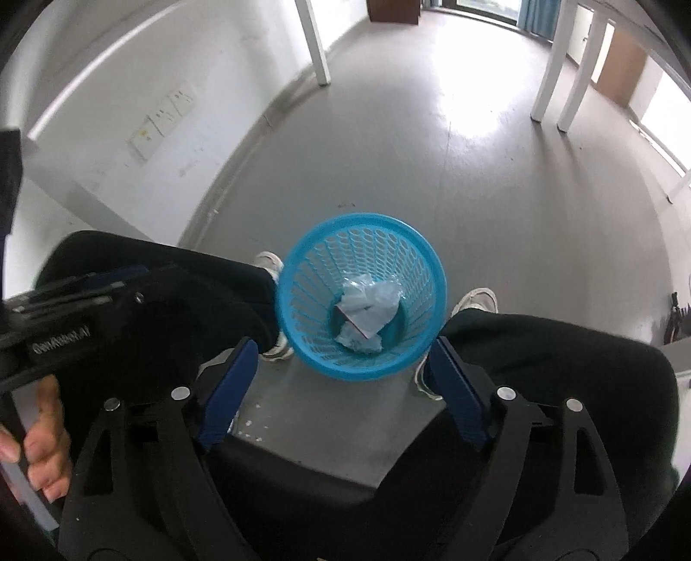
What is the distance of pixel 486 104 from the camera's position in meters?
0.871

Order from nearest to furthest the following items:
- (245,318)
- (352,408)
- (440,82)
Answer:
1. (245,318)
2. (352,408)
3. (440,82)

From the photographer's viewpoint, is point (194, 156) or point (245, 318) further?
point (194, 156)

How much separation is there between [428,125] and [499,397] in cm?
101.9

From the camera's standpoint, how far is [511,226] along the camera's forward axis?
0.660 m

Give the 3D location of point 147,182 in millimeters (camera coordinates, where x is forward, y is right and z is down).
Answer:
(546, -532, -249)

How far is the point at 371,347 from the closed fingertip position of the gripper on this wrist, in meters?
0.471

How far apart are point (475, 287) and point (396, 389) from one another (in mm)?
320

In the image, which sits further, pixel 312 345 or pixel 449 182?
pixel 449 182

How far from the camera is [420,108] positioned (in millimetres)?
895

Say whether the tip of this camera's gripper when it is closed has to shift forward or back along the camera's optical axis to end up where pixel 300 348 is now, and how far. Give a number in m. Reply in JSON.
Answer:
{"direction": "forward", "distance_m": 0.251}

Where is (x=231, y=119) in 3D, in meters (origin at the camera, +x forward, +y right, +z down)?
(0.767, -0.398, -0.551)

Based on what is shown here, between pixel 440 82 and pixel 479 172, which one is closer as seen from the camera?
pixel 479 172

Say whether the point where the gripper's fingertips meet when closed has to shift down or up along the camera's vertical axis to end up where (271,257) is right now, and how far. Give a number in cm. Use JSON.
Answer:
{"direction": "up", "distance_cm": 8.1}

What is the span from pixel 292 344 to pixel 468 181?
0.706 metres

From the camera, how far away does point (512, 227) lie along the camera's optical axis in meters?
0.658

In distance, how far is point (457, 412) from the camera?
0.267 ft

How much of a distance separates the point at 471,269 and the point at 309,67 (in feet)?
4.080

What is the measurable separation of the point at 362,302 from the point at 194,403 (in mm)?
520

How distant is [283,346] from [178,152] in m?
0.631

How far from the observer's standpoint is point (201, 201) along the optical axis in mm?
776

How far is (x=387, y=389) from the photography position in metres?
0.564

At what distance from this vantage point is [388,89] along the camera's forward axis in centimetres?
97.2

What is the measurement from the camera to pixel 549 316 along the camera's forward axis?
21.65 inches

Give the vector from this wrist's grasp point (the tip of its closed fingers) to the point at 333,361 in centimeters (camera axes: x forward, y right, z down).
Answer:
(28.2, -1.7, 10.4)

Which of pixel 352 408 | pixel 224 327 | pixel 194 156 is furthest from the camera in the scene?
pixel 194 156

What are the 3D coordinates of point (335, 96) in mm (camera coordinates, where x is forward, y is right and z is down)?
(996, -36, -795)
